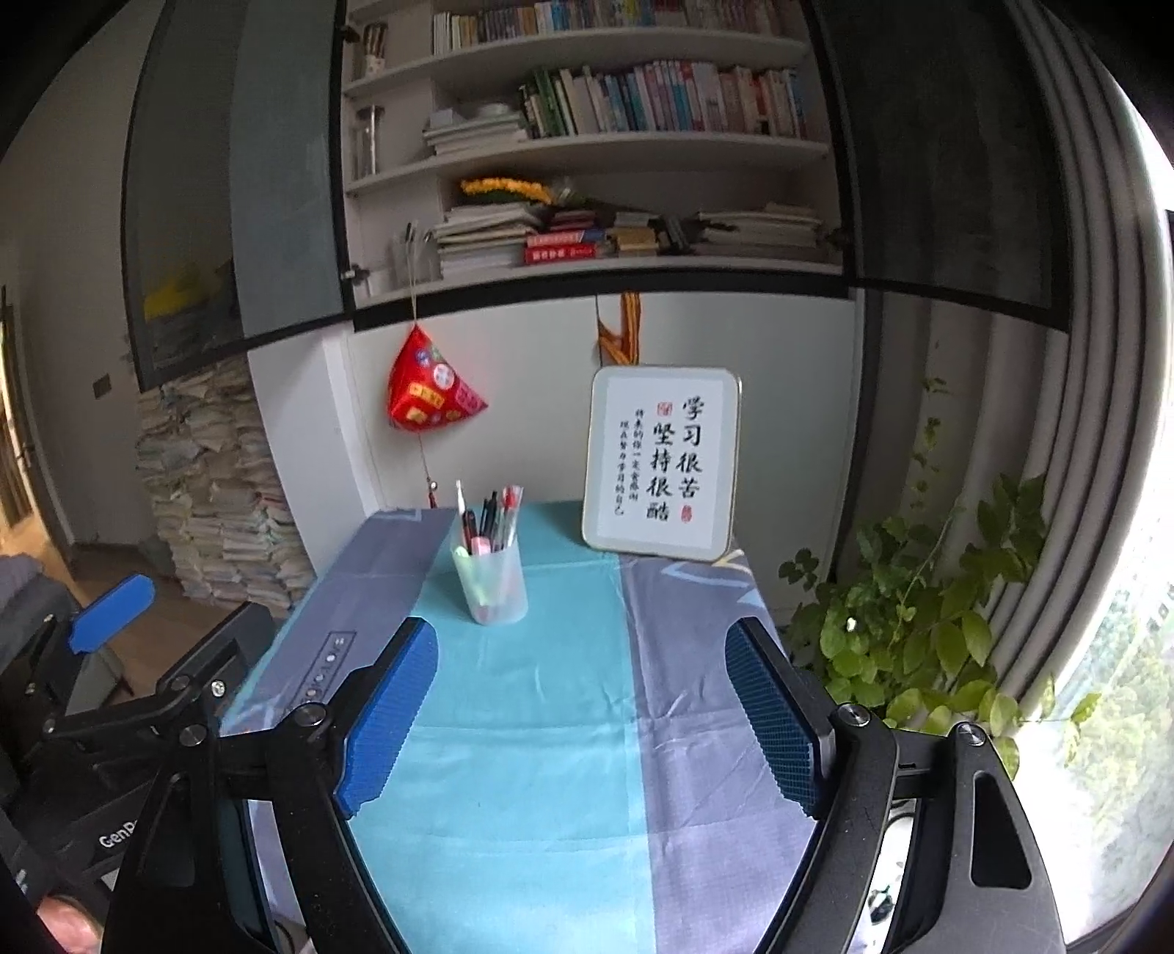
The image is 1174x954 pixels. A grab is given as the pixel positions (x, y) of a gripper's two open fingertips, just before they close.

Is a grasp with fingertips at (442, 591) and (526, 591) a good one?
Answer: No

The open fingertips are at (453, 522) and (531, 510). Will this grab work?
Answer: Yes

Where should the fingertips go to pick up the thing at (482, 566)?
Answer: [[454, 532], [522, 546]]

